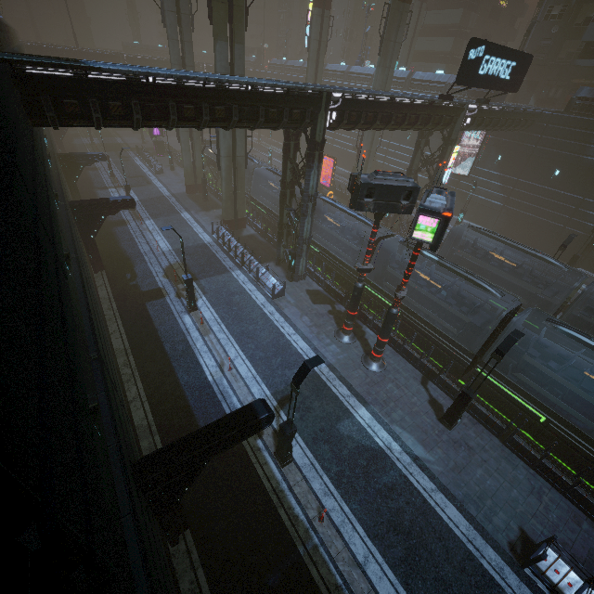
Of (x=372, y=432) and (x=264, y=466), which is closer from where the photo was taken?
(x=264, y=466)

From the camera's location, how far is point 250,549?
9.79m

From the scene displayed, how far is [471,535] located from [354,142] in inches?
1973

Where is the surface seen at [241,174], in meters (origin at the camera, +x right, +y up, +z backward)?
(-4.76, 10.60, -25.61)

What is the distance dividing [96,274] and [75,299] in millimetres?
14117

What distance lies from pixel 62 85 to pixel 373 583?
18.9 meters

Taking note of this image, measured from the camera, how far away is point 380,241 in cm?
1875

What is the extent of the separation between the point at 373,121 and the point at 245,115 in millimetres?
8623

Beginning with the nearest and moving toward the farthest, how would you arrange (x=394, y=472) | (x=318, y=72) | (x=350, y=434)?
(x=394, y=472), (x=350, y=434), (x=318, y=72)

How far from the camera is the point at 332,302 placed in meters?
20.9

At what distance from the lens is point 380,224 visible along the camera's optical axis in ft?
109

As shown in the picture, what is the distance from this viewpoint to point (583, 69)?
3394cm

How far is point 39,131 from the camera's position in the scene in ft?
47.5

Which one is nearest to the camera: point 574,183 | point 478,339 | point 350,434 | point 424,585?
point 424,585

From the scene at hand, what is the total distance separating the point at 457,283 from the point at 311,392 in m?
14.3

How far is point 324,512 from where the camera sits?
10148mm

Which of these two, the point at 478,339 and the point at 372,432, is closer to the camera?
the point at 372,432

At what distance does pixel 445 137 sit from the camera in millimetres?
23578

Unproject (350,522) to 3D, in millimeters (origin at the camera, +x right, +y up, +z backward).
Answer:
(1915, -8109, -10656)

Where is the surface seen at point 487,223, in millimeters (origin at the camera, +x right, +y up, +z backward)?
(22617, 8750, -35219)

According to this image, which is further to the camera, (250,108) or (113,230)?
(113,230)

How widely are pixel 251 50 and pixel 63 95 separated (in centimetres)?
7826

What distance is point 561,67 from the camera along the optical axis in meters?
35.3
